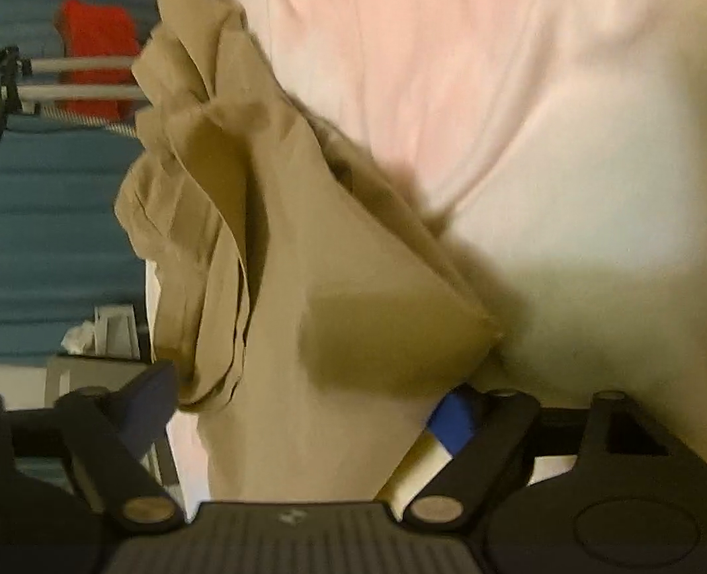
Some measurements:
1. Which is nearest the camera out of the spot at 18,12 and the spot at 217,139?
spot at 217,139
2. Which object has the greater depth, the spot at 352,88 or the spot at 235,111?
spot at 235,111
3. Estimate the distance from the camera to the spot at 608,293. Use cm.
10.6
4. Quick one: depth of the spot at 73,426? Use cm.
7.2
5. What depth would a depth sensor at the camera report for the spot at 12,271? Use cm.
167.9
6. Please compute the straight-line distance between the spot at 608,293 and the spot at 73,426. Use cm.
11.6
